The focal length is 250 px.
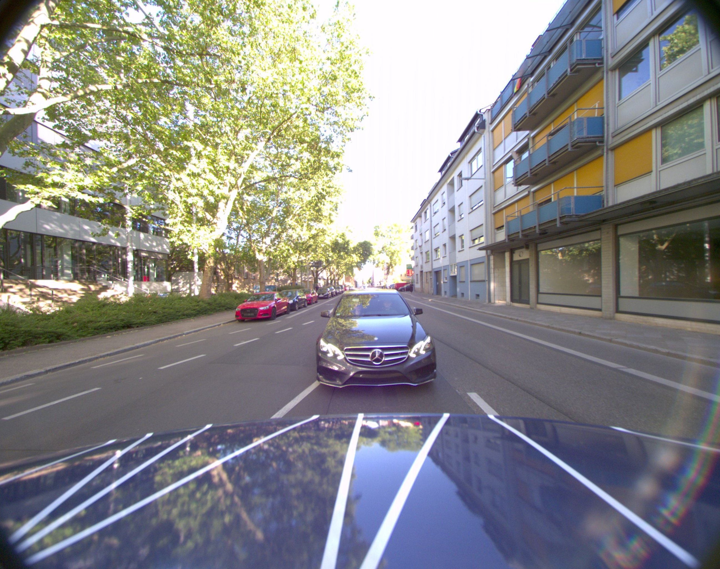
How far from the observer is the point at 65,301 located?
13.0m

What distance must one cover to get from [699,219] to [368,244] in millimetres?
42251

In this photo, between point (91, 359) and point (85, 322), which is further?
point (85, 322)

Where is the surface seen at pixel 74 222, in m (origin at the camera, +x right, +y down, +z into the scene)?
(-21.32, -4.81, 18.80)

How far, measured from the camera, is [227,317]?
46.3 feet

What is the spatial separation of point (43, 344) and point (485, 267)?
21.2 m

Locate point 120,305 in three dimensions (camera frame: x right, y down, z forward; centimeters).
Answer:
(-1014, 78, 1064)

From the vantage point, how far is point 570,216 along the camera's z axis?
9065mm

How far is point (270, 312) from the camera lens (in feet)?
40.1

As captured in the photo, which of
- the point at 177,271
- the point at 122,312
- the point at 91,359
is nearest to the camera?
the point at 91,359

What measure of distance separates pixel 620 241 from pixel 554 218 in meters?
2.11

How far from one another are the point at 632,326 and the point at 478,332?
481 cm

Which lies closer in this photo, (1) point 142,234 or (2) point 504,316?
(2) point 504,316

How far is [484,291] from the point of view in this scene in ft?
60.7

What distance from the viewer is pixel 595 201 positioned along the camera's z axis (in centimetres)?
903

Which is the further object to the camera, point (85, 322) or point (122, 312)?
point (122, 312)

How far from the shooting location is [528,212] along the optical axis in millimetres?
13434

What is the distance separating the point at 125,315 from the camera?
396 inches

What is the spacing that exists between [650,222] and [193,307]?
733 inches

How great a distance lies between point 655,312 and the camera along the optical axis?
7.67 meters

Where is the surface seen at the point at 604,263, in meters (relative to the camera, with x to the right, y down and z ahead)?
(8.78, -0.84, 9.13)

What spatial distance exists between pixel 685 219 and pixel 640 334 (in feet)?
10.8

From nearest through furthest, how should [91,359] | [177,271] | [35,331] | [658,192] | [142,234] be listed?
[91,359], [35,331], [658,192], [142,234], [177,271]
